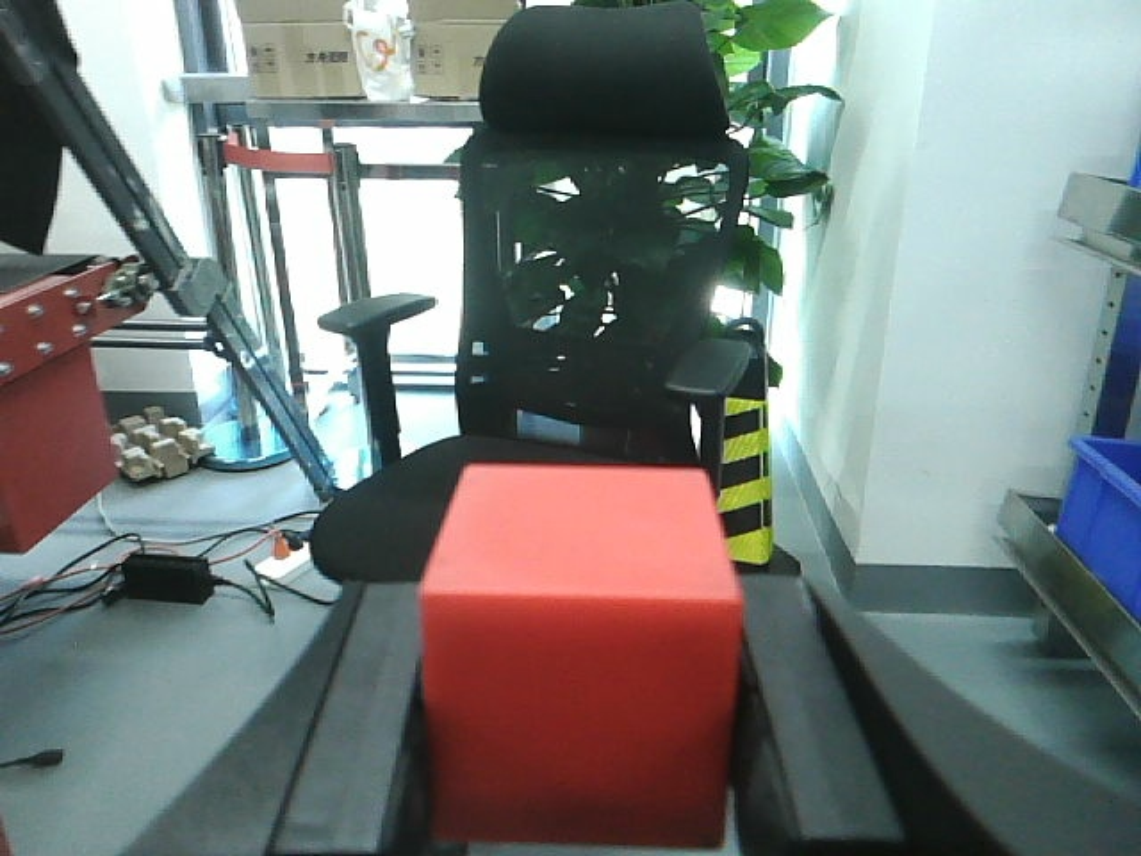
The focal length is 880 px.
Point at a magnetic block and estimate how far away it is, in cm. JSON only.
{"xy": [580, 596], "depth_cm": 8.1}
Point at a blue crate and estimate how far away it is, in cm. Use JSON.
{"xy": [1099, 525], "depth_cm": 130.8}
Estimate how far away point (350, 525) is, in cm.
123.3
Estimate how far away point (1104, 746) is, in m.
1.424
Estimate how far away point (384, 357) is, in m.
1.374
